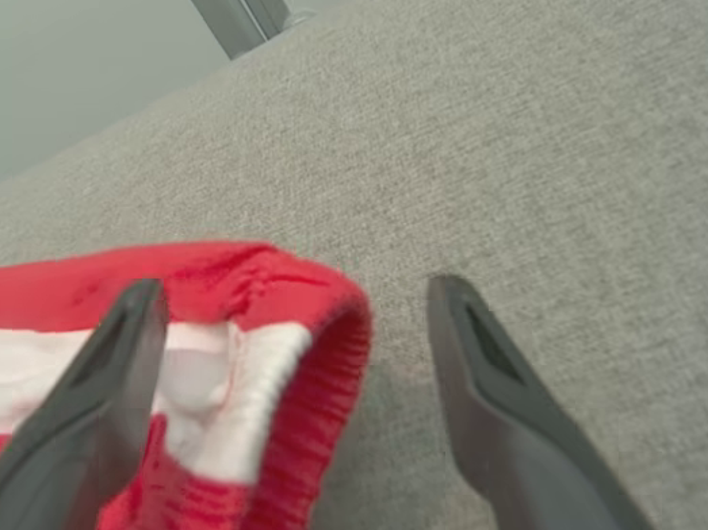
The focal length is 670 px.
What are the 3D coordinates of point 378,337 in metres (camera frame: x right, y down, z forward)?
(0.005, 0.015, 0.140)

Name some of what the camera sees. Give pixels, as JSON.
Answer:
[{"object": "elastic waistband", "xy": [272, 395]}]

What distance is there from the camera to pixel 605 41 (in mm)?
176

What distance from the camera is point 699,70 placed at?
15.4 cm

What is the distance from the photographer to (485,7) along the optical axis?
0.216m

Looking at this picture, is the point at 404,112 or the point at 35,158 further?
the point at 35,158

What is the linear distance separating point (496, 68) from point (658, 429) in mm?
113

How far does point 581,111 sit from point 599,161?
0.062 feet

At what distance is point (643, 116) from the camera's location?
0.152 m

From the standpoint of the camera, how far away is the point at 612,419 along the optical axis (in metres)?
0.111

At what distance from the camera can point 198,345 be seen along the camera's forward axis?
11.1 centimetres

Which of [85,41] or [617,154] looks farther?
[85,41]

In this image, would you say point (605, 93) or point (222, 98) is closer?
point (605, 93)

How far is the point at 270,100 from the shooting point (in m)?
0.239

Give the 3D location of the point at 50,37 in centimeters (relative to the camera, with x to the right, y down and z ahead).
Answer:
(-28.1, -21.3, 58.4)

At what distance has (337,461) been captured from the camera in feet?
0.410

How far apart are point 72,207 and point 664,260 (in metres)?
0.211
